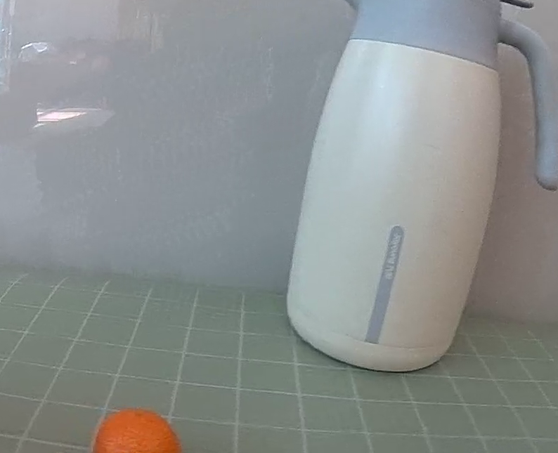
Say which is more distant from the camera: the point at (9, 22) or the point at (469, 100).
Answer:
The point at (9, 22) lies farther out.
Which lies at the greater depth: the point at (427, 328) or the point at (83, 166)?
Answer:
Looks like the point at (83, 166).
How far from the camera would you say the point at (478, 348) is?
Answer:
Roughly 392 millimeters.
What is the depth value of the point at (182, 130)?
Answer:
Roughly 420 millimeters.
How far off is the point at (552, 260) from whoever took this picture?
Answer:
It's roughly 453 millimeters from the lens.
